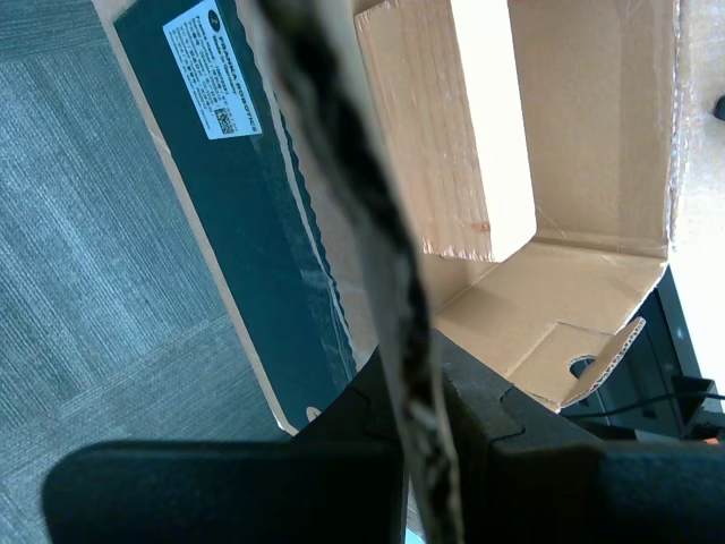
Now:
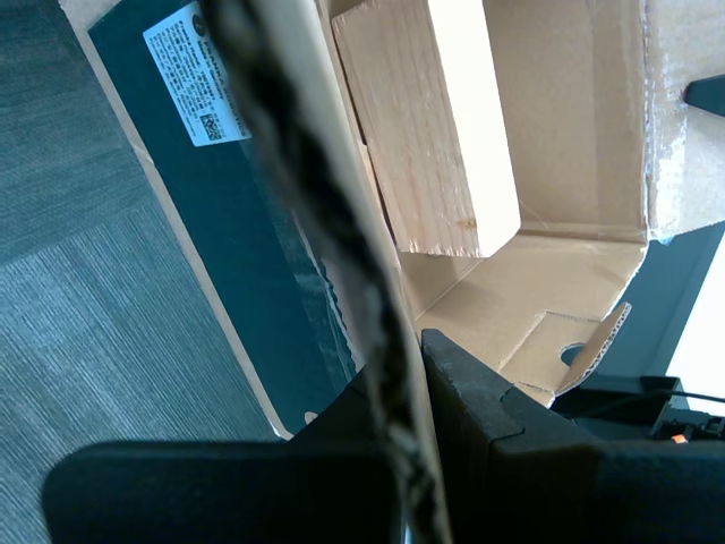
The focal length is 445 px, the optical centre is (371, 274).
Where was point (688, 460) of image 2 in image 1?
on the gripper
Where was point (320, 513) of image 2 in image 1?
on the gripper
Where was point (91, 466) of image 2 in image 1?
on the gripper
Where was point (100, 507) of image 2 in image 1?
on the gripper
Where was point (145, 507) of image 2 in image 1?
on the gripper
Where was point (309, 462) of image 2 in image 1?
on the gripper
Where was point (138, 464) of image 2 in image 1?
on the gripper
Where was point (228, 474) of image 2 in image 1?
on the gripper
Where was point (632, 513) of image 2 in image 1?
on the gripper
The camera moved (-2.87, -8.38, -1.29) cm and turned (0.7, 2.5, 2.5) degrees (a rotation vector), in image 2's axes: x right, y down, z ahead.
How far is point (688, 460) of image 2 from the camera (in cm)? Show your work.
Same point in image 1: it moves with the camera, so can't triangulate
Depth by eye: about 3.4 cm
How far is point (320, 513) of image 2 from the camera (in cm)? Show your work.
Same point in image 1: it moves with the camera, so can't triangulate
Depth by eye: about 3.4 cm
